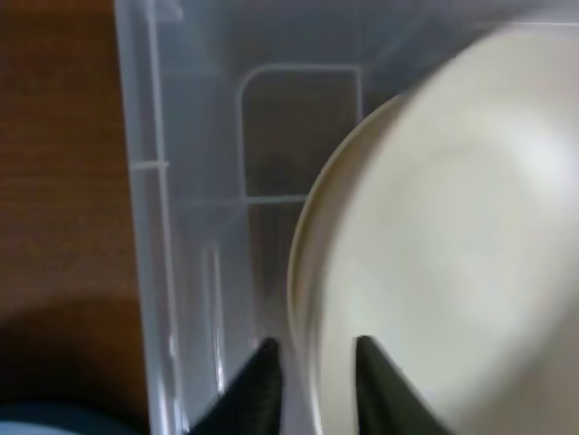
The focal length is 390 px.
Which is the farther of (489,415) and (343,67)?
(343,67)

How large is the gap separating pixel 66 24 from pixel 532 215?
0.261 m

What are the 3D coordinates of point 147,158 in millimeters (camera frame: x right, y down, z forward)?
(-79, -33, 226)

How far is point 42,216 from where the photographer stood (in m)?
0.228

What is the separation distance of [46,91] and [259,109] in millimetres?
114

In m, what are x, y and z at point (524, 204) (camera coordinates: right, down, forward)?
(0.115, -0.006, 0.182)

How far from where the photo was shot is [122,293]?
0.234 m

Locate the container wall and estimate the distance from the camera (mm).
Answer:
[188, 181], 229 mm

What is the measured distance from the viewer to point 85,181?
0.744ft

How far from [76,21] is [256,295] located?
179 millimetres

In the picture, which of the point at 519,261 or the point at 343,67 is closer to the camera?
the point at 519,261

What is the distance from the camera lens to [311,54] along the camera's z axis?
22.3cm

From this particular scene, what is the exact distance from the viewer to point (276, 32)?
22.2 cm

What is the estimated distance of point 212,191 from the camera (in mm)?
230

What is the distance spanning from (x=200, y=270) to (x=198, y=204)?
38 millimetres

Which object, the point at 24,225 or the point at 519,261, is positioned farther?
the point at 24,225

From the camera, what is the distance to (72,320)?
0.769ft

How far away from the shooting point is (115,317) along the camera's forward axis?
23.5 centimetres
